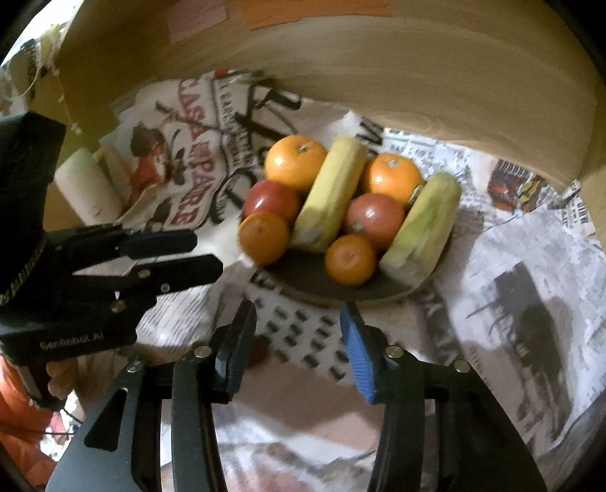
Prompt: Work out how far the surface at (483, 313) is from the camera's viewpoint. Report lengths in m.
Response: Roughly 0.134 metres from the viewpoint.

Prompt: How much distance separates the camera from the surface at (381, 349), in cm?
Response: The depth is 7.9 centimetres.

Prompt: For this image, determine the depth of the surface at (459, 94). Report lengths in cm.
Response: Looks like 18.5 centimetres.

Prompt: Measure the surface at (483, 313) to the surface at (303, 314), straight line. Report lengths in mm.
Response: Looks like 143 millimetres.

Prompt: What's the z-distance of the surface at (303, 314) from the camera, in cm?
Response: It's about 16.5 centimetres away.

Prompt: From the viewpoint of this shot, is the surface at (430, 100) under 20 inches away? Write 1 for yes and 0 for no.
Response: 1

